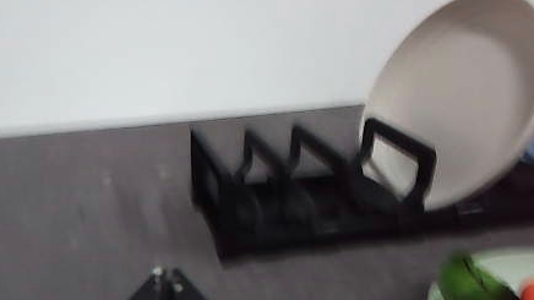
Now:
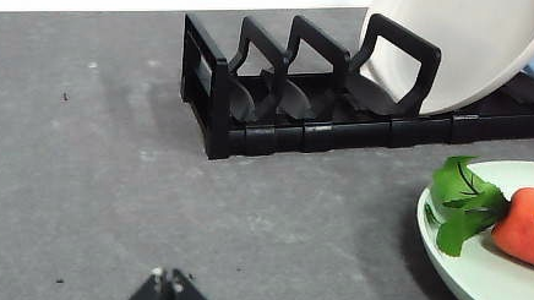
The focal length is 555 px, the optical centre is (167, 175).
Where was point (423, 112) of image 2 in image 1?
[427, 208]
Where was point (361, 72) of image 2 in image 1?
[364, 171]
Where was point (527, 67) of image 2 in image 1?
[526, 156]
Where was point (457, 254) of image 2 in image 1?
out of view
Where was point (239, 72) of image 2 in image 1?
[246, 180]
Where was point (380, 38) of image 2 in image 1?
[378, 137]
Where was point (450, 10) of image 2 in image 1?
[439, 109]
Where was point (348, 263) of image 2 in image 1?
out of view
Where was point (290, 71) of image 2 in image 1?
[294, 176]
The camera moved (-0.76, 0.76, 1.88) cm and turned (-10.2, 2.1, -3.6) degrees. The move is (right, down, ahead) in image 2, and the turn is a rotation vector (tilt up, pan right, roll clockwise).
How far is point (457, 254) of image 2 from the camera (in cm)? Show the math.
Same point in image 1: out of view, so can't triangulate
Depth: about 32.4 cm
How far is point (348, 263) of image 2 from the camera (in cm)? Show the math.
Same point in image 1: out of view, so can't triangulate
Depth: about 32.6 cm
